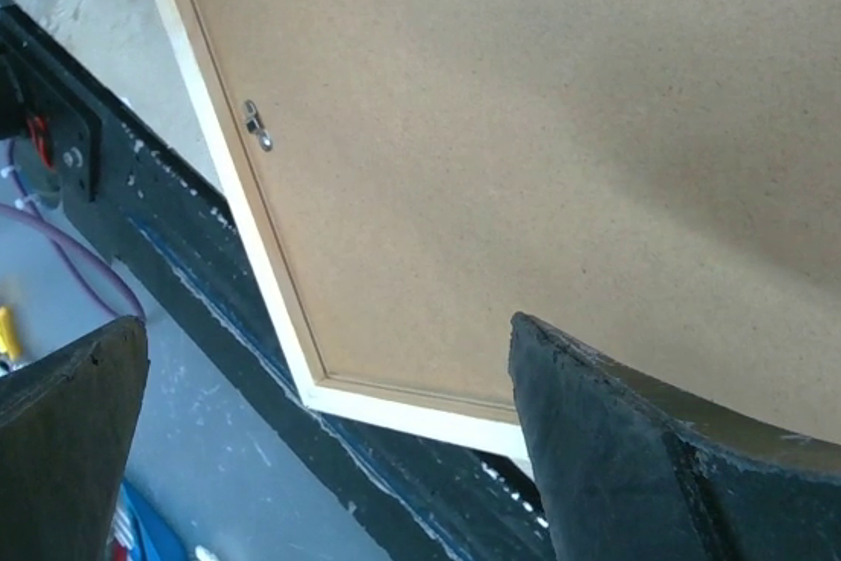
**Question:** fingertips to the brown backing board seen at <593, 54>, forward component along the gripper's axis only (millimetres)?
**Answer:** About 67 mm.

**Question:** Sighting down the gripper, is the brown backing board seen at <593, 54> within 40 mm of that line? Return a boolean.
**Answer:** False

